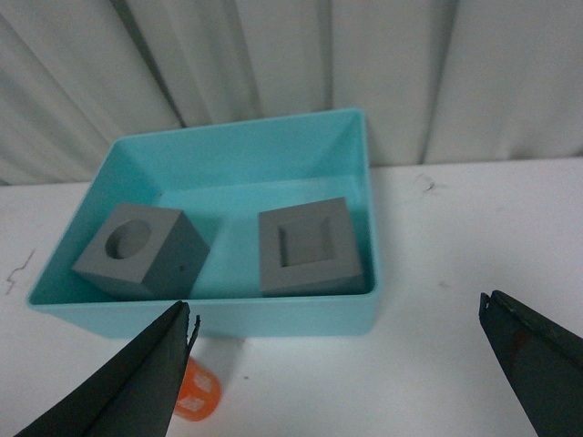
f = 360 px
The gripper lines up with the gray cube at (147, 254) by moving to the left.
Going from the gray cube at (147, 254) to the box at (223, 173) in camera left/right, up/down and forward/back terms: 5 cm right, 10 cm up and 14 cm forward.
